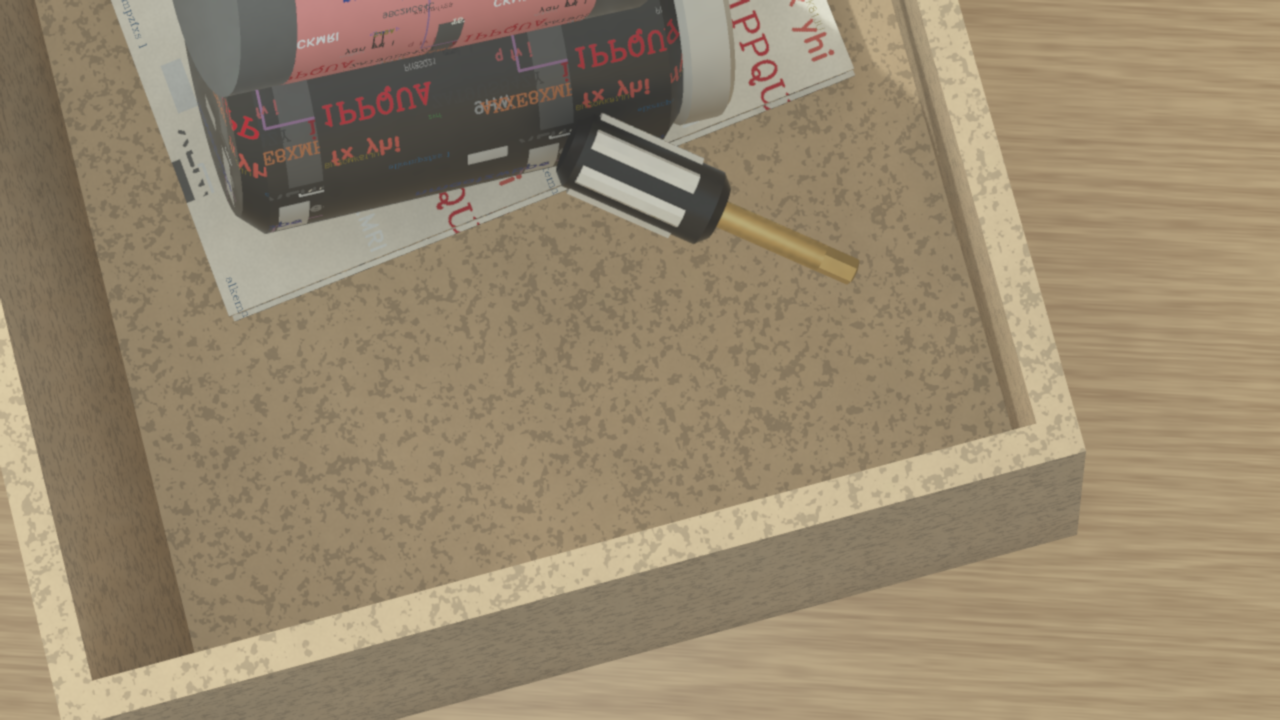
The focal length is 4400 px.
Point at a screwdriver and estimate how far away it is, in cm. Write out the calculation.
Pixel: (675, 193)
Edge pixels: (565, 144), (855, 273)
Apparent size = sqrt((855 - 565)^2 + (273 - 144)^2) = 317 px
Real size ≈ 8.7 cm
Depth = focal length * real size / apparent size = 4400 * 8.7 / 317 = 120.8 cm
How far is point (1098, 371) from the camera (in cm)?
124.7
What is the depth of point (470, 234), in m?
1.265
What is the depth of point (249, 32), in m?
1.092
